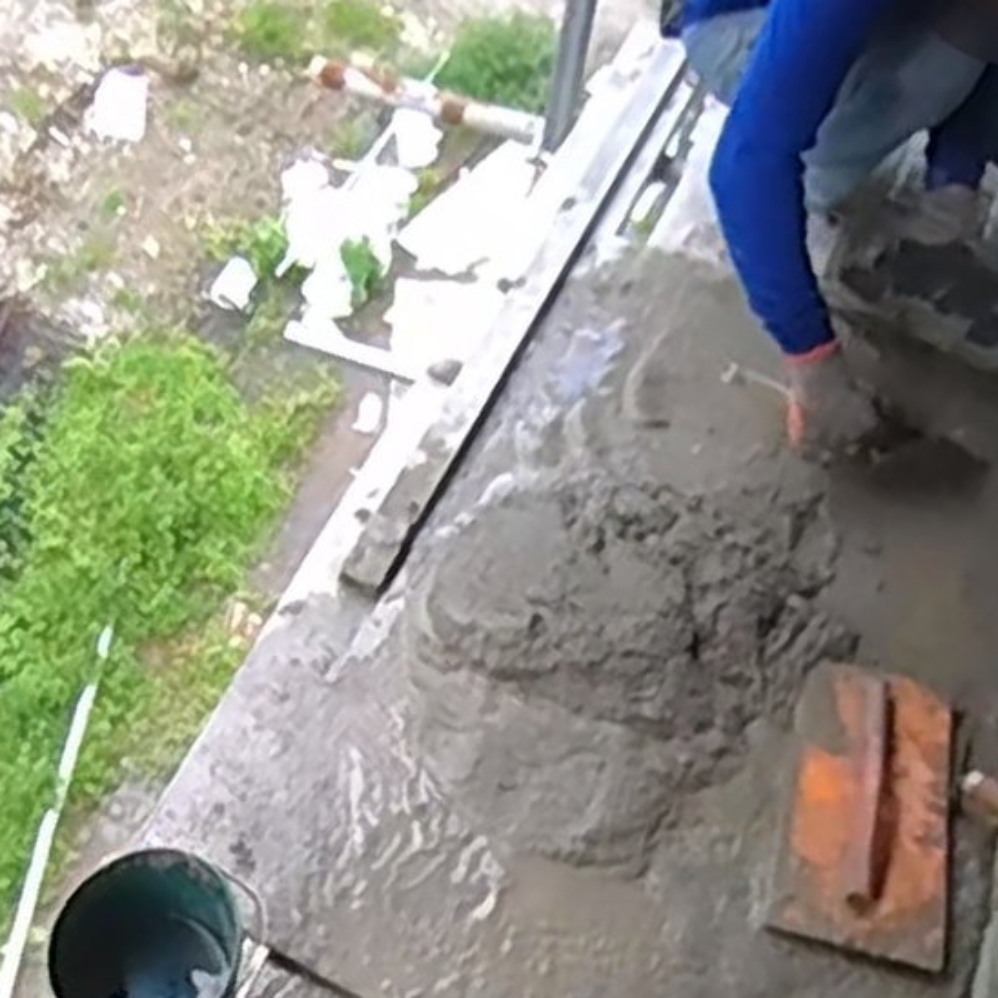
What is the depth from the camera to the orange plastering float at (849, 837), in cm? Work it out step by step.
Edge pixels: (893, 674), (854, 953)
Physical size across the line of sight ≈ 29.7 cm
Size in pixels = √((893 - 854)² + (953 - 674)²) = 282 px
Focal length ≈ 1380 px
Depth = focal length × physical size / size in pixels = 1380 × 29.7 / 282 = 145.3 cm
